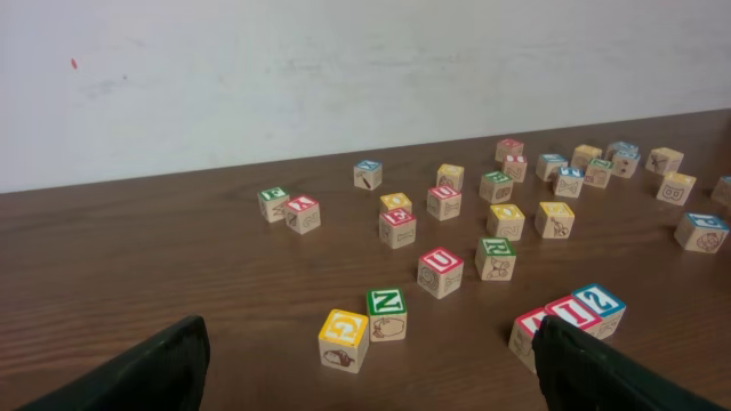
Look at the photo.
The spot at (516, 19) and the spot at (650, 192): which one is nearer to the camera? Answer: The spot at (650, 192).
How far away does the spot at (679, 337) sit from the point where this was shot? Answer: 11.7 inches.
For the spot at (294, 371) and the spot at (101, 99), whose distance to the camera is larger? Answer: The spot at (101, 99).
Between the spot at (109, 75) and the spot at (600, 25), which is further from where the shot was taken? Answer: The spot at (600, 25).
